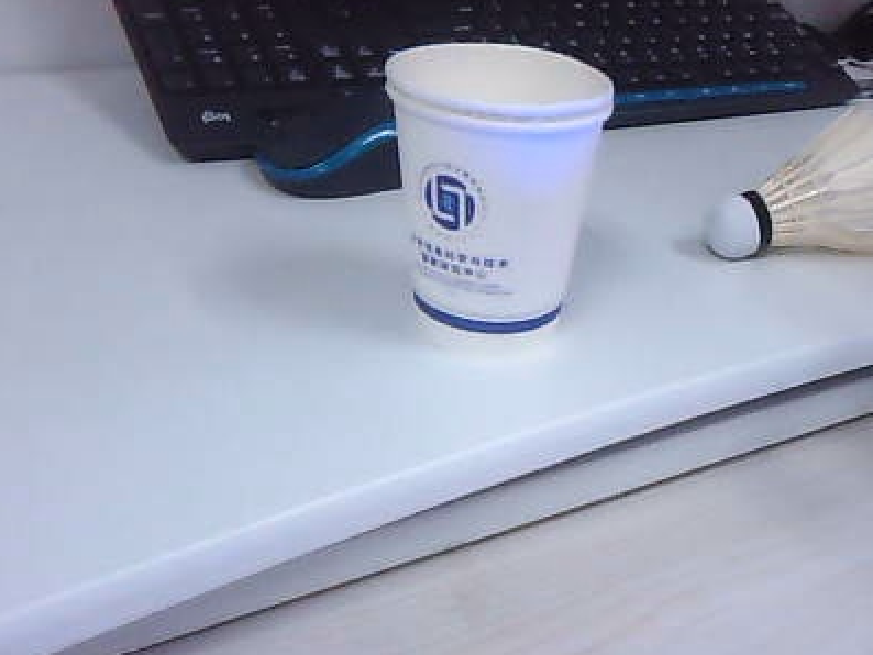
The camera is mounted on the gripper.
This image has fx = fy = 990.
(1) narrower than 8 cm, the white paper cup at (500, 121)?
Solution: yep
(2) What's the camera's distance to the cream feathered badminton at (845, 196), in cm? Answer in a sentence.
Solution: The z-distance from the camera to the cream feathered badminton at (845, 196) is 43.2 cm.
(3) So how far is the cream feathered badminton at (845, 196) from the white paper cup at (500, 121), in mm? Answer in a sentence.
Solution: Taking depth into account, the cream feathered badminton at (845, 196) and the white paper cup at (500, 121) are 203 mm apart.
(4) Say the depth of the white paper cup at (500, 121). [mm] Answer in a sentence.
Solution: The range from the camera to the white paper cup at (500, 121) is 289 mm.
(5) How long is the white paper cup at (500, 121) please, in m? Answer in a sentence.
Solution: Tip to tip, the white paper cup at (500, 121) measures about 0.098 m.
